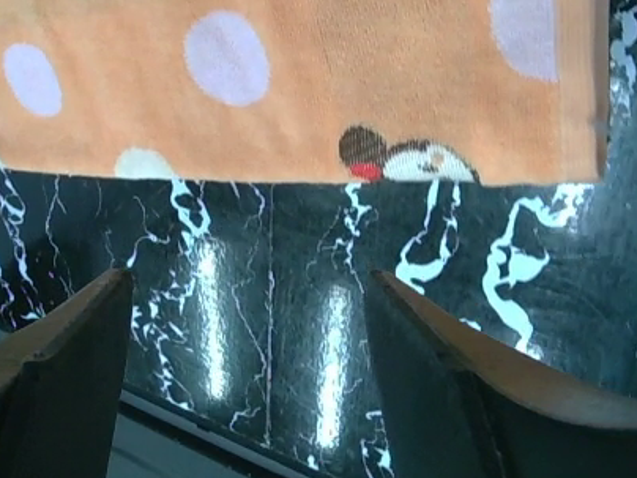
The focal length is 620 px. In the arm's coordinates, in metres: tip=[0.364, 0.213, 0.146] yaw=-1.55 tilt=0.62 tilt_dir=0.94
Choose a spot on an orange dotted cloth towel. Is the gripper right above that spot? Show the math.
Orange dotted cloth towel: at (376, 10)
Going straight down, the gripper lands at: (407, 115)
Offset right in the image: about -0.017 m
Offset up in the image: about 0.038 m
Image right, in the arm's axes = (cos(yaw), sin(yaw)) = (cos(-1.55), sin(-1.55)) = (0.021, -1.000)
Image up, in the arm's axes = (-sin(yaw), cos(yaw)) = (1.000, 0.021)
Move = offset right * image right + offset up * image up = -0.017 * (0.021, -1.000) + 0.038 * (1.000, 0.021) = (0.038, 0.018) m
New position = tip + move = (0.364, 0.213) + (0.038, 0.018) = (0.402, 0.231) m
Length of the move = sqrt(0.038^2 + 0.018^2) = 0.042 m
Lined up (within 0.02 m)? 0.042 >= 0.02, so no
